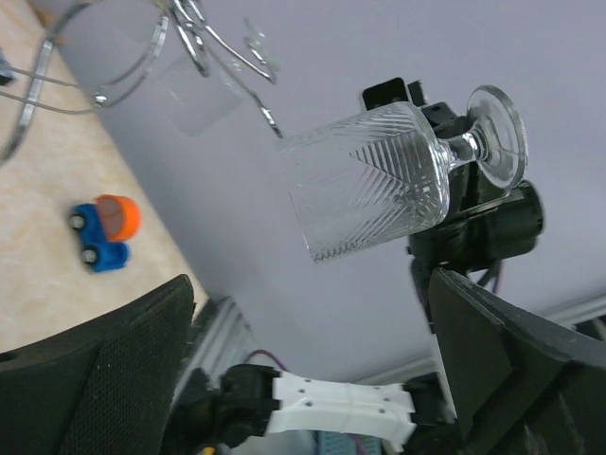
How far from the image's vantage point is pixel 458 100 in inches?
27.08

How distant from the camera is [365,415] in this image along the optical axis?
1.749 ft

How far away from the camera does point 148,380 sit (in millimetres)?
108

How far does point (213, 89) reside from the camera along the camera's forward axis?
735 mm

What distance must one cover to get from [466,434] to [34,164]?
23.40 inches

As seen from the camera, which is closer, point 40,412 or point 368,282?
point 40,412

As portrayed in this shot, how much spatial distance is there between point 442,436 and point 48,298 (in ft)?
1.695

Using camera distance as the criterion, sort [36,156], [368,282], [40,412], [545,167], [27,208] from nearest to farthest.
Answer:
1. [40,412]
2. [27,208]
3. [36,156]
4. [545,167]
5. [368,282]

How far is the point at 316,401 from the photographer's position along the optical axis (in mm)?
534

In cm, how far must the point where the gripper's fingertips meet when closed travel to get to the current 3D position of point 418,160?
7.6

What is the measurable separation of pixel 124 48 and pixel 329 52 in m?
0.362

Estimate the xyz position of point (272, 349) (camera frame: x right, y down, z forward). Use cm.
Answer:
(-6.7, 26.8, 90.3)

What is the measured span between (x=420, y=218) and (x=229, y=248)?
678mm

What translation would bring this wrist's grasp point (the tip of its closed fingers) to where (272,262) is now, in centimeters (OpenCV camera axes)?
(-6.7, 5.1, 68.6)

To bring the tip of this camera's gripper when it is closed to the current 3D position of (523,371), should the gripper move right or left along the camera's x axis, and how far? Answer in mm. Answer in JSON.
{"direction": "right", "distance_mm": 40}

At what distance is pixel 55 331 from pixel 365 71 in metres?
0.590

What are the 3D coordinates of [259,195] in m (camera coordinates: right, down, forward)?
(-0.082, -0.061, 0.791)

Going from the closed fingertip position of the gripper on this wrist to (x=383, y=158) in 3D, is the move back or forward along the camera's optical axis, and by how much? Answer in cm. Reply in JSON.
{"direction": "forward", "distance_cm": 3.5}

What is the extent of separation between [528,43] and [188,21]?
58.3 cm

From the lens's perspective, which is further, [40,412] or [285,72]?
[285,72]

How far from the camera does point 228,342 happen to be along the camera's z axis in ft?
2.581

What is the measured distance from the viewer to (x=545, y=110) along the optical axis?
26.56 inches

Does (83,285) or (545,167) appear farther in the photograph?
(545,167)

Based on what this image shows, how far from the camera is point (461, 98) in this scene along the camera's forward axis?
686 millimetres

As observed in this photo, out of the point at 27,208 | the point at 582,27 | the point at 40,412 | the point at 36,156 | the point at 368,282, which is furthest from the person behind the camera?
the point at 368,282

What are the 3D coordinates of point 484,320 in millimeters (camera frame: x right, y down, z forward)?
(45, 23, 99)

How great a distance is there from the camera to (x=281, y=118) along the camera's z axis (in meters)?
0.739
